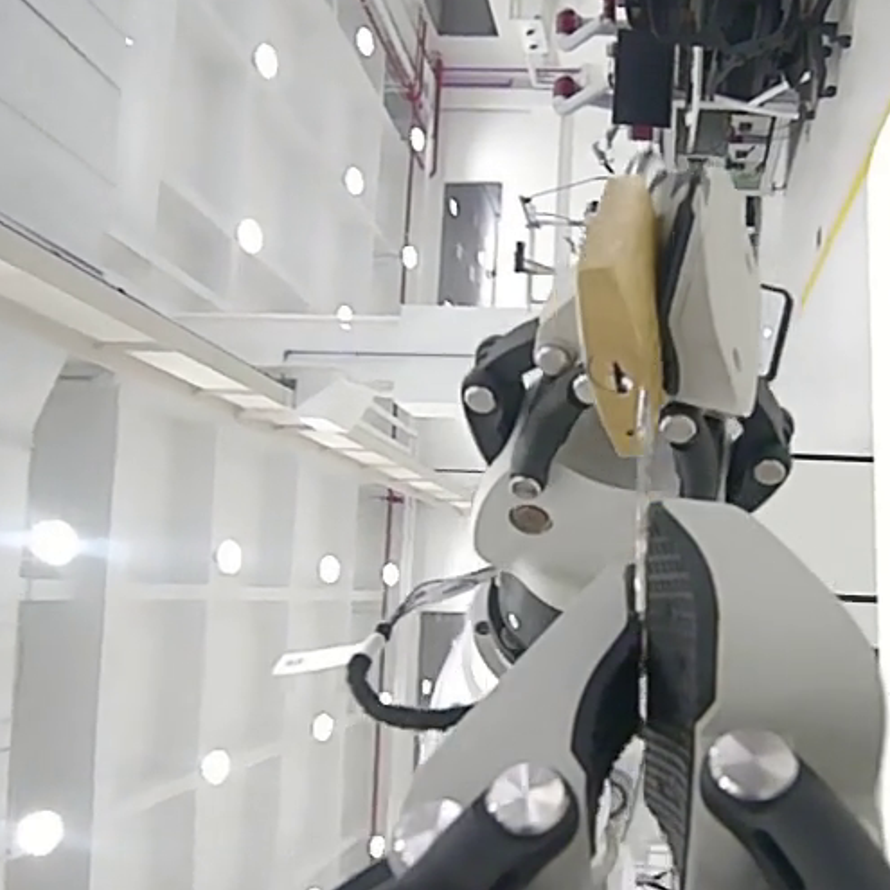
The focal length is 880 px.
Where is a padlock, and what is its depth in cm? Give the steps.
Position in the image: (623, 311)
Edge pixels: (613, 179), (625, 456)
Size in pixels = √((625 − 613)² + (456 − 179)²) = 277 px
Physical size ≈ 5.4 cm
Distance from the camera = focal length × physical size ÷ size in pixels = 880 × 5.4 ÷ 277 = 17.2 cm
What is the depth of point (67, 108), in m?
3.50
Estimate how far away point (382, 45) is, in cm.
578.5
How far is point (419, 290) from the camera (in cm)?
595.6
